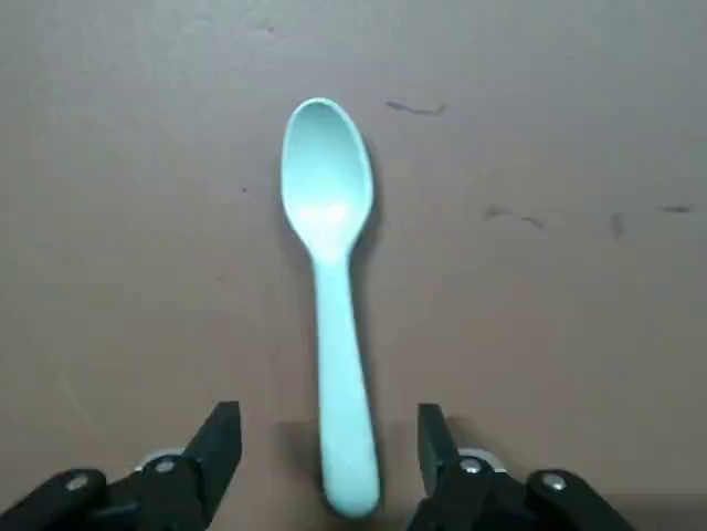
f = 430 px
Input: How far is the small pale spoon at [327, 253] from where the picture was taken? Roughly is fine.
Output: ~16 cm
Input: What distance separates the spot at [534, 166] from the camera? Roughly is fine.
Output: ~15 cm
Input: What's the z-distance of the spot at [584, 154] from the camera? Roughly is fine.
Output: ~15 cm
